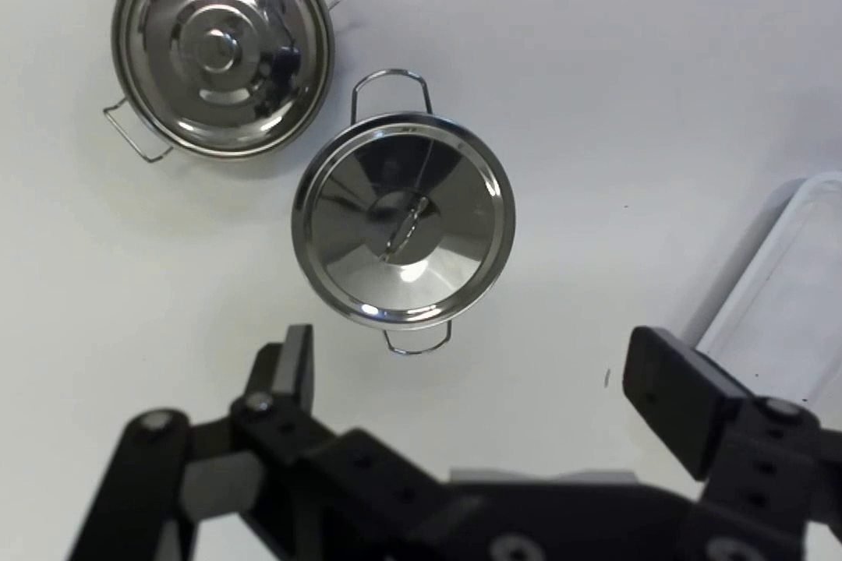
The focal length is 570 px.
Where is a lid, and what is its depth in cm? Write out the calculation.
Pixel: (222, 61)
Opposite edges: (118, 78), (329, 78)
Apparent span = 329 - 118 = 211 px
Actual span ~ 9.8 cm
Distance = focal length * actual span / apparent span = 570 * 9.8 / 211 = 26.5 cm
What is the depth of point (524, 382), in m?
0.35
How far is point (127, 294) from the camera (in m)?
0.34
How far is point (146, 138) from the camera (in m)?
0.31
